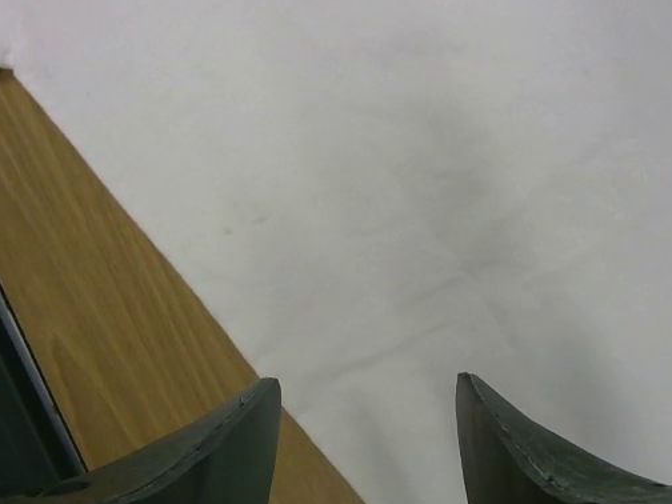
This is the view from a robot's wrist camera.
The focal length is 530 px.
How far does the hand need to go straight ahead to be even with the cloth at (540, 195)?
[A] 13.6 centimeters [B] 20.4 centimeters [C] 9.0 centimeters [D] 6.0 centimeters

C

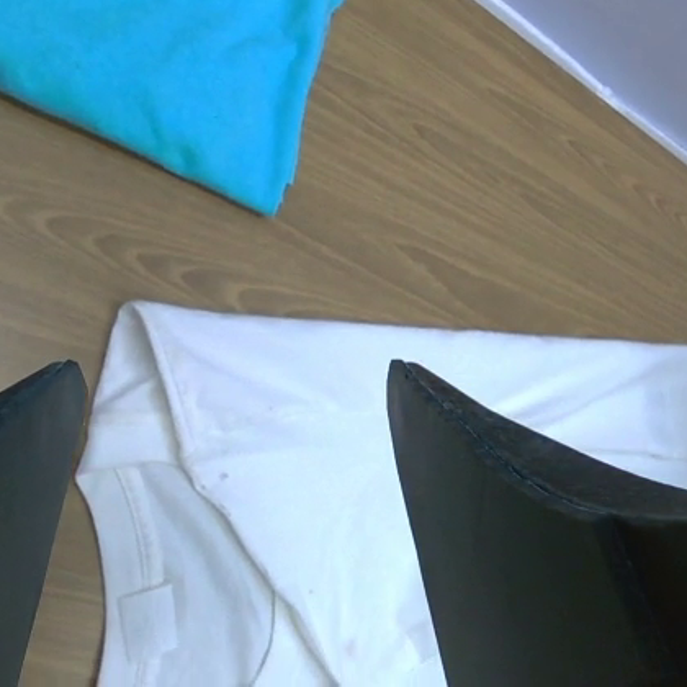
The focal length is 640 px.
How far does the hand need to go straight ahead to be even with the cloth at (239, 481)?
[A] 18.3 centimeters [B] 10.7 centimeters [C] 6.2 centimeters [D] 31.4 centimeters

C

